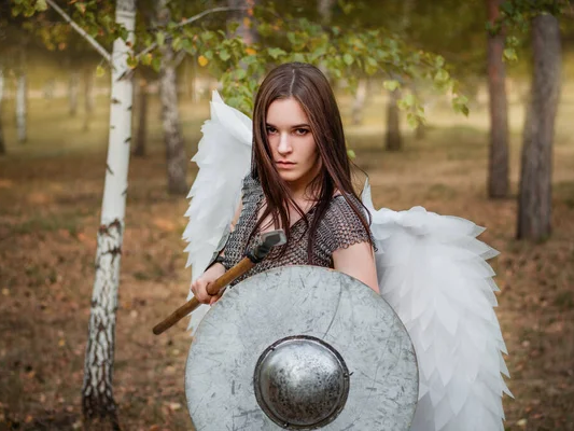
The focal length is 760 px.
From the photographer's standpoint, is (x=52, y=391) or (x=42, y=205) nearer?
(x=52, y=391)

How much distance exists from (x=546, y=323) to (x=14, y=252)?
23.6 feet

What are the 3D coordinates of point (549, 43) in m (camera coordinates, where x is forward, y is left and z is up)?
(10.65, -3.69, 2.41)

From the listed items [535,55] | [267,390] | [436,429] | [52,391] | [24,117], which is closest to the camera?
[267,390]

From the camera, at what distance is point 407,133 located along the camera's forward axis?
3603 centimetres

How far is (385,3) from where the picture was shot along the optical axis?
1930 centimetres

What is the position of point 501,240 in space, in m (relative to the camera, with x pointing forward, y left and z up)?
(11.41, -3.22, -0.38)

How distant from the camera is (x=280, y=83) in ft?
7.96

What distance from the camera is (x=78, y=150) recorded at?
30370 mm

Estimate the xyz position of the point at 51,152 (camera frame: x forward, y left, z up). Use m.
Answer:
(29.33, 9.09, 2.43)

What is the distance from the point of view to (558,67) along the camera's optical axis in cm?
1093

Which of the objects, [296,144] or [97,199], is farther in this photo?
[97,199]

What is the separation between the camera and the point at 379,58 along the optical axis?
483cm

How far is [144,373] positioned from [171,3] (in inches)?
124

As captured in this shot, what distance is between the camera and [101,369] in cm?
506

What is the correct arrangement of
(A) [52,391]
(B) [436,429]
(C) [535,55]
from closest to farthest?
(B) [436,429] → (A) [52,391] → (C) [535,55]

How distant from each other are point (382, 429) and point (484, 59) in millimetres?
18942

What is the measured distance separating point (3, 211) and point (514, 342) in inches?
422

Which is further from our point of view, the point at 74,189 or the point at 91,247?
the point at 74,189

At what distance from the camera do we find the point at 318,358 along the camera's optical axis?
212cm

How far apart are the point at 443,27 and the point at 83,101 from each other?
42.1m

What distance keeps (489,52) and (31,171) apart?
13.6 m

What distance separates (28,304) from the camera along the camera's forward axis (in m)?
8.38
